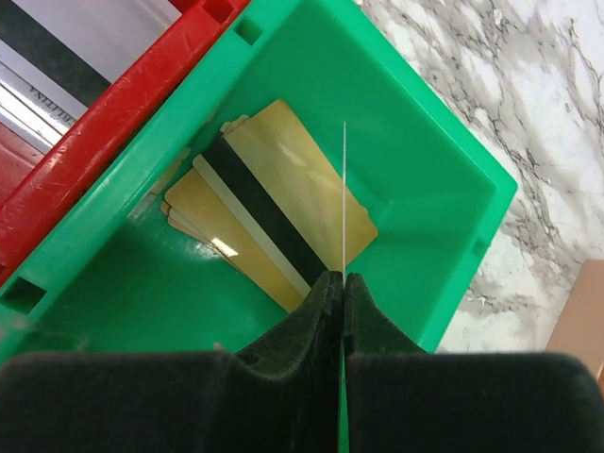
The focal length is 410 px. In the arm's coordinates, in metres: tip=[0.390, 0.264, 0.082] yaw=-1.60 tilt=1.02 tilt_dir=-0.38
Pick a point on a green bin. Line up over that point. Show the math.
Green bin: pixel (119, 287)
Spot straight below the gripper: (292, 274)
Offset right in the picture ≈ -0.073 m
Offset up in the picture ≈ -0.003 m
Picture right, in the arm's axes = (cos(yaw), sin(yaw)) = (cos(-1.60), sin(-1.60)) = (-0.029, -1.000)
Picture up, in the arm's axes = (-sin(yaw), cos(yaw)) = (1.000, -0.029)
Move = offset right * picture right + offset up * picture up = -0.073 * (-0.029, -1.000) + (-0.003) * (1.000, -0.029) = (-0.001, 0.073) m
Goal = tip + move = (0.390, 0.264) + (-0.001, 0.073) = (0.389, 0.337) m
Distance to move = sqrt((-0.001)^2 + 0.073^2) = 0.073 m
Lined up already (within 0.02 m)? 0.073 >= 0.02, so no
